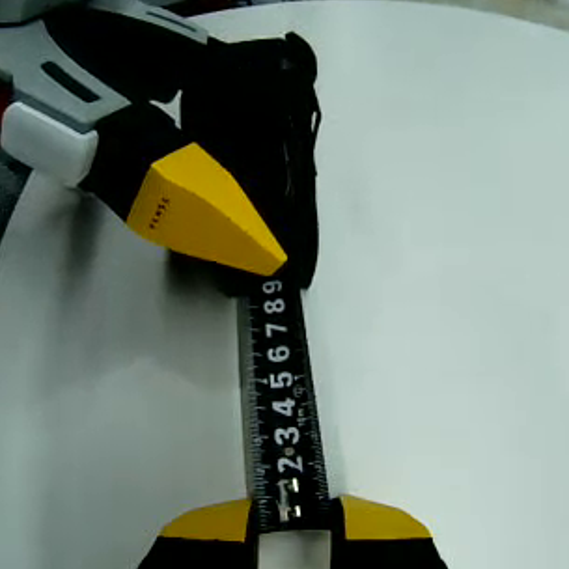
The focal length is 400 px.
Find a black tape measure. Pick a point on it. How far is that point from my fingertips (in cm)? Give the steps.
Where the fingertips would meet: at (305, 482), depth ≈ 12.5 cm
Black tape measure: at (288, 480), depth ≈ 10.7 cm
Ahead = object depth - fingertip depth = 10.7 - 12.5 = -1.8 cm
Right of the fingertips ≈ -0.6 cm
Down from the fingertips ≈ -1.0 cm
Distance = √(ahead² + right² + down²) = √((-1.8)² + (-0.6)² + (-1.0)²) = 2.1 cm
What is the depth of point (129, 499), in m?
0.127
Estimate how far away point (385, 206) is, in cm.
18.4
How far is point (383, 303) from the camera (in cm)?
16.0
